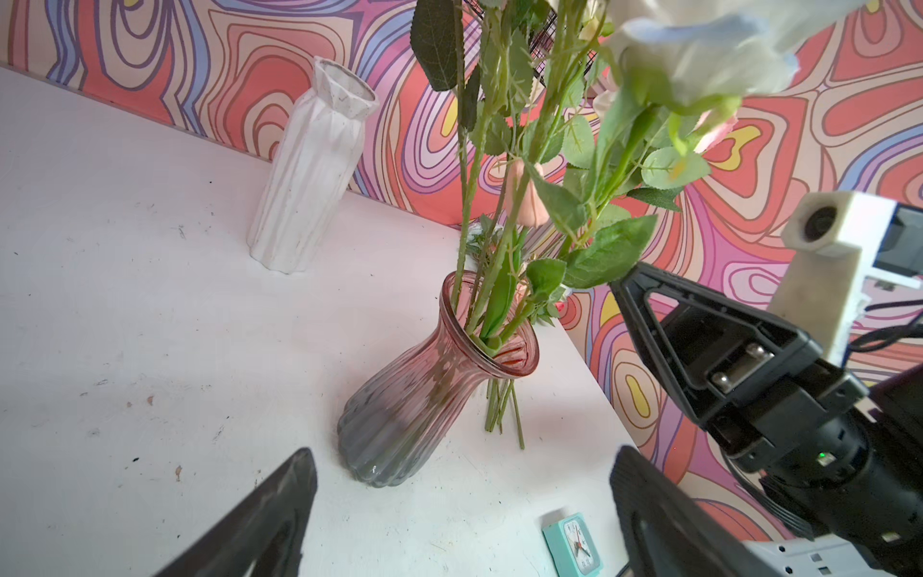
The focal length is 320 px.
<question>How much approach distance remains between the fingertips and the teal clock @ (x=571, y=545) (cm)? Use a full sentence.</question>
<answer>Counting only the direction the gripper points, the teal clock @ (x=571, y=545) is ahead of the jaw tips by 16.1 cm.</answer>
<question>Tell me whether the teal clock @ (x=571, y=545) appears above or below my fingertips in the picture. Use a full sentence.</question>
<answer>In the picture, the teal clock @ (x=571, y=545) is below the fingertips.</answer>
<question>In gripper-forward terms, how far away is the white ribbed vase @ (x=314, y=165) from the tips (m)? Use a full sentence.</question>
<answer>The along-axis distance from the fingertips to the white ribbed vase @ (x=314, y=165) works out to 0.306 m.</answer>
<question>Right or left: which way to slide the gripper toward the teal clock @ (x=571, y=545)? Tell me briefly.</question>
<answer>The teal clock @ (x=571, y=545) is positioned to the gripper's right.</answer>
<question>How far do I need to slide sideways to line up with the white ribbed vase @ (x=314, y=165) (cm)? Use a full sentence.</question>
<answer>I need to move sideways to line up with the white ribbed vase @ (x=314, y=165), and the move is 15.8 cm to the left.</answer>
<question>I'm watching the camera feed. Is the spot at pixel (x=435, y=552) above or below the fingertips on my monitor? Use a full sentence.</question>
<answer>In the image, the spot at pixel (x=435, y=552) is below the fingertips.</answer>
